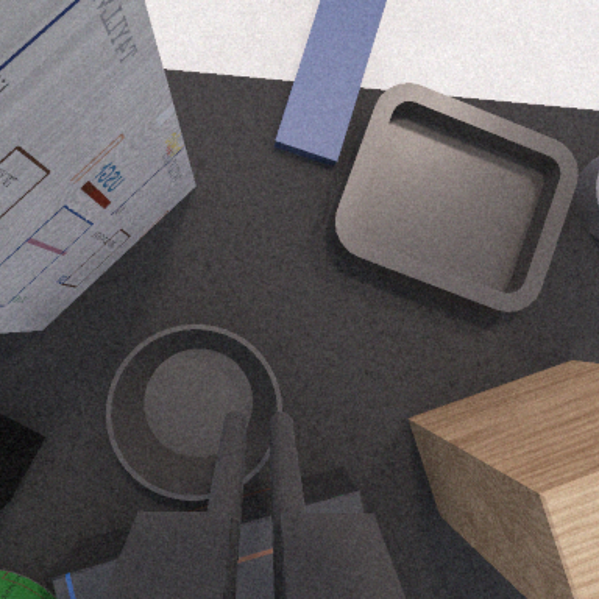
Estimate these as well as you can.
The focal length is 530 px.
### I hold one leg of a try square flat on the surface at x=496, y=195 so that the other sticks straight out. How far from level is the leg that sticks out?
Approximately 90°

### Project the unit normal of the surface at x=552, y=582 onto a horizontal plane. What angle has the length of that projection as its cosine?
Approximately 0°

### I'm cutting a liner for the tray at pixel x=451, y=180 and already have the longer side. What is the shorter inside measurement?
Approximately 63mm

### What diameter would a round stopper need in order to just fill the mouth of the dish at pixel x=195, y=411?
Approximately 65mm

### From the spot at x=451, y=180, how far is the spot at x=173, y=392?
Approximately 155mm

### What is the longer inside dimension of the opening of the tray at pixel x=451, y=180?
Approximately 78mm

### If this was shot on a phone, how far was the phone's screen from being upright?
Approximately 82°

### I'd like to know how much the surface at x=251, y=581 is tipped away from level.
Approximately 0°

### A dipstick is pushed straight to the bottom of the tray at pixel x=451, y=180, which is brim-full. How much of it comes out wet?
Approximately 13mm

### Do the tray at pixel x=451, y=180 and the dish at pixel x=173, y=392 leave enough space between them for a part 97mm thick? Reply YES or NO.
NO

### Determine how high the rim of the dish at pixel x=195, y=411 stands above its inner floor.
Approximately 23mm

